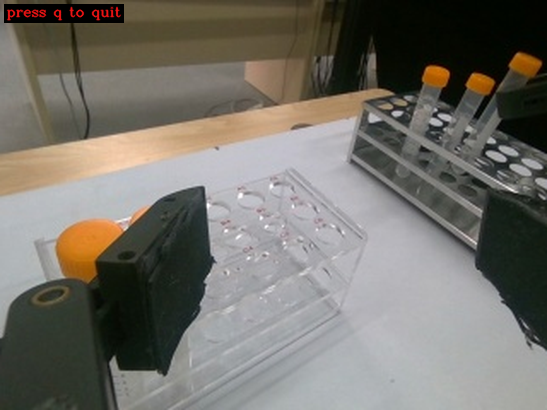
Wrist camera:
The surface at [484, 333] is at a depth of 25.4 cm.
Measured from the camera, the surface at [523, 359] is 24.0 cm away.
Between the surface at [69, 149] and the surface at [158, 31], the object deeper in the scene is the surface at [158, 31].
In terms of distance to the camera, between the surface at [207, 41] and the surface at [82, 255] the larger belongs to the surface at [207, 41].
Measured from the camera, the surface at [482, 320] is 26.2 cm away.
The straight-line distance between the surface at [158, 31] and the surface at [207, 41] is 20.1 cm.
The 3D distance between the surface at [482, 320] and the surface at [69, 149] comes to 42.9 cm.
